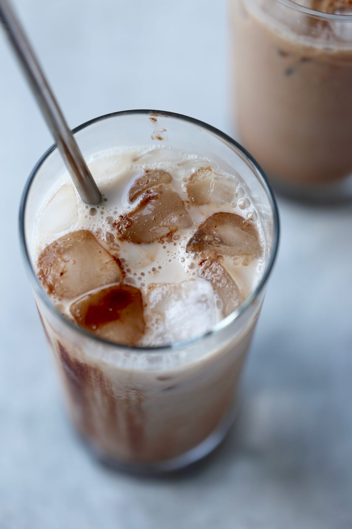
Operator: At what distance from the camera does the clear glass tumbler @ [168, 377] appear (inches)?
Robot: 11.1 in
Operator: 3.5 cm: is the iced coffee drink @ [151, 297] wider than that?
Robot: Yes
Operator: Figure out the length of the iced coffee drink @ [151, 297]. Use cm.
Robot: 11.7 cm
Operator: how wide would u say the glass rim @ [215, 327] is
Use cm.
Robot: 7.8 cm
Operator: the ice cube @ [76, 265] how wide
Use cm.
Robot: 2.6 cm
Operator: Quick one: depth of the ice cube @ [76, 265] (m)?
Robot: 0.293 m
